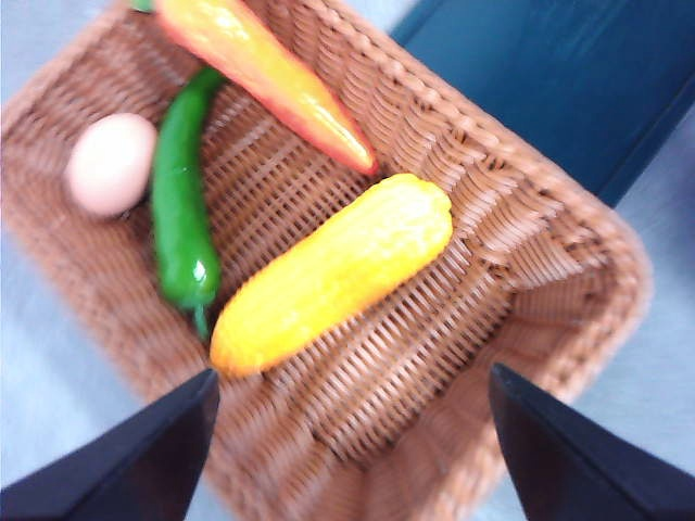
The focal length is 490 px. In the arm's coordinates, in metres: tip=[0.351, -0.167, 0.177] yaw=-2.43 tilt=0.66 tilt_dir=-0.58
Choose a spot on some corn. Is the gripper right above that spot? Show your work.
Corn: at (331, 271)
Going straight down, the gripper lands at: (415, 388)
Gap right in the image ≈ -0.031 m
Gap up in the image ≈ 0.051 m
Image right, in the arm's axes = (cos(yaw), sin(yaw)) = (cos(-2.43), sin(-2.43)) = (-0.757, -0.653)
Image up, in the arm's axes = (-sin(yaw), cos(yaw)) = (0.653, -0.757)
Move = gap right × image right + gap up × image up = -0.031 × (-0.757, -0.653) + 0.051 × (0.653, -0.757) = (0.057, -0.018) m
Goal = tip + move = (0.351, -0.167) + (0.057, -0.018) = (0.408, -0.185) m
Length of the move = √(0.057² + (-0.018)²) = 0.060 m
Lined up (within 0.02 m)? 0.060 ≥ 0.02, so no
